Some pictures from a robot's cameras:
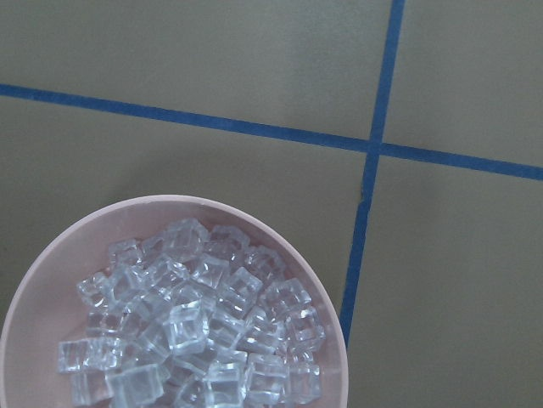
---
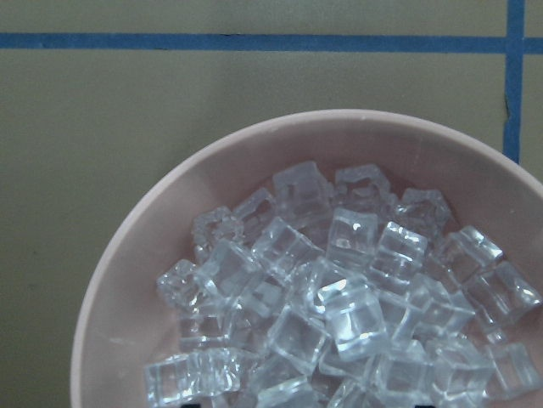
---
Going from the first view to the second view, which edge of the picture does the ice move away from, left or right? Left
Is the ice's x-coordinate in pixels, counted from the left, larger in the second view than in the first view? Yes
